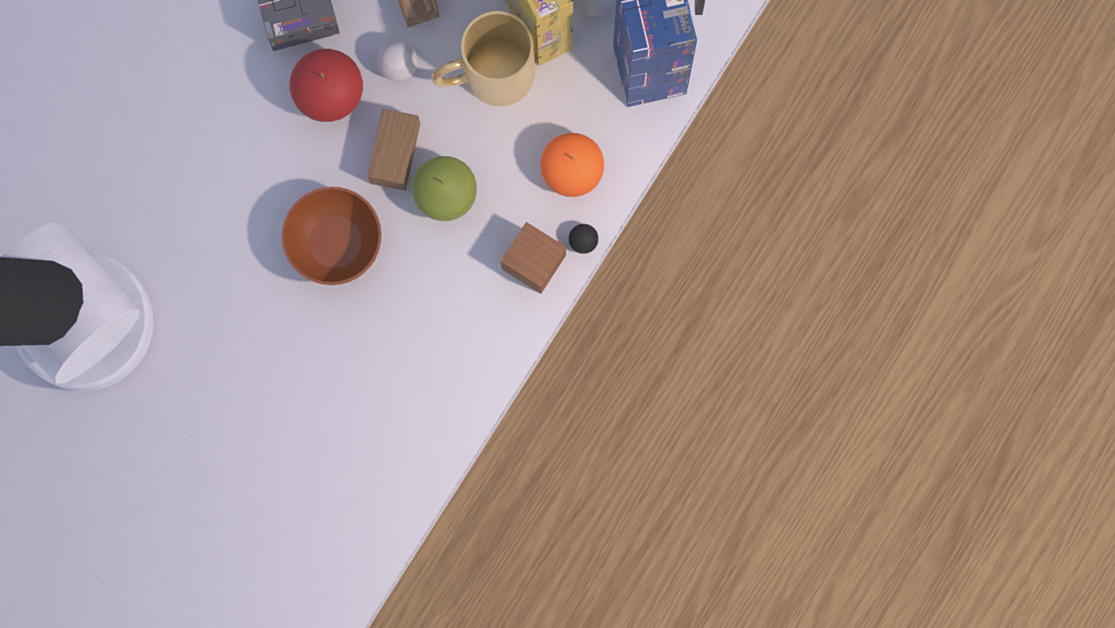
What's the range from the camera to the mug @ (x=494, y=60)?
=> About 264 centimetres from the camera.
What's the distance from my viewpoint to the block @ (x=534, y=257)?
=> Looks like 256 centimetres.
For the point at (x=381, y=123) and the point at (x=632, y=328), whose distance to the camera is larger?
=> The point at (x=632, y=328) sits farther back.
In this photo, does the ball @ (x=397, y=60) lie less than 100 centimetres from the point the shot was taken from?
=> no
Range to the bowl @ (x=331, y=236)?
=> I'd say 261 centimetres.
Next: the point at (x=679, y=575) or the point at (x=4, y=202), which is closer to the camera?
=> The point at (x=4, y=202) is nearer.
Which is more close to camera, the point at (x=62, y=381) or the point at (x=770, y=198)?
=> The point at (x=62, y=381) is nearer.
